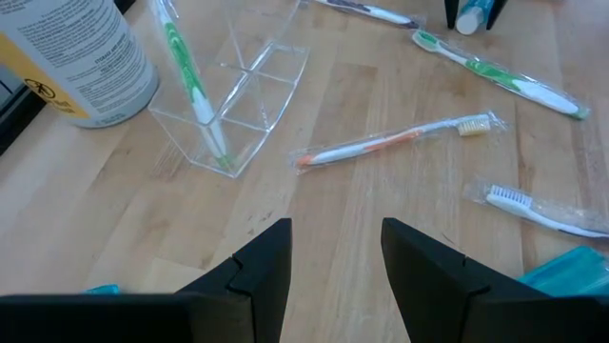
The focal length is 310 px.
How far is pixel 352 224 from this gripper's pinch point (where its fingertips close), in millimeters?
148

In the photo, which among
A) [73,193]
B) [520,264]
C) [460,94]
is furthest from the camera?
[460,94]

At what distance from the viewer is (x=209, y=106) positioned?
0.826ft

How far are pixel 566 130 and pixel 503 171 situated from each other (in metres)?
0.081

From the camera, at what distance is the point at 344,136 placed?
29.6 cm

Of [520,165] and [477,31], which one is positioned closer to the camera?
[520,165]

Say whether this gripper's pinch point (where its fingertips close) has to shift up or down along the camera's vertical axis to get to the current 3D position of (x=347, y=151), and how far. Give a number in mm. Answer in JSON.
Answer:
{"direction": "up", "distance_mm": 40}

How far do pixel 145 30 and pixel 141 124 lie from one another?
0.157 m

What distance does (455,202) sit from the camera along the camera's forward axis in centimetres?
25.7

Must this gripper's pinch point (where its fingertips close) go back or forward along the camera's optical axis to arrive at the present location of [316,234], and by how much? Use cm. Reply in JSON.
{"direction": "forward", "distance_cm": 14.2}

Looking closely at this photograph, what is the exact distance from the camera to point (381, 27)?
369 mm

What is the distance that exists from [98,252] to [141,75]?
174 mm

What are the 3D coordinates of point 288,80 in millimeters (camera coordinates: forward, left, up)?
(335, 20, 102)

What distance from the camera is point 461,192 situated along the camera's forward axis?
0.261m

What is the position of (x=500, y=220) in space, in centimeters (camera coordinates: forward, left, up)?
(24.7, -15.7, -3.7)

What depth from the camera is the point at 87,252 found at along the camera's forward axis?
0.255 metres

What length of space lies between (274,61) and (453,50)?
0.200 meters

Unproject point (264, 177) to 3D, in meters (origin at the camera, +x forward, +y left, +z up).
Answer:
(0.280, 0.039, -0.003)

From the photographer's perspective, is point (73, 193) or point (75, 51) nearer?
point (75, 51)

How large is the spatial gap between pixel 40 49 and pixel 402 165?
0.306m

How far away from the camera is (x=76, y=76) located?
0.859 feet

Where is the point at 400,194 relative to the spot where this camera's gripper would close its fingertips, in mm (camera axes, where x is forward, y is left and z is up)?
(154, -69, 2)

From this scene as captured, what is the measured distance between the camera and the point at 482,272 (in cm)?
6.6

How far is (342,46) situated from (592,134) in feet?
0.854

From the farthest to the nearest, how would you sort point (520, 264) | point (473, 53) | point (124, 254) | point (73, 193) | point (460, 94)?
point (473, 53)
point (460, 94)
point (73, 193)
point (124, 254)
point (520, 264)

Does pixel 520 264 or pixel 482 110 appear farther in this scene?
pixel 482 110

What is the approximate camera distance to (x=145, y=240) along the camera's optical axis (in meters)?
0.258
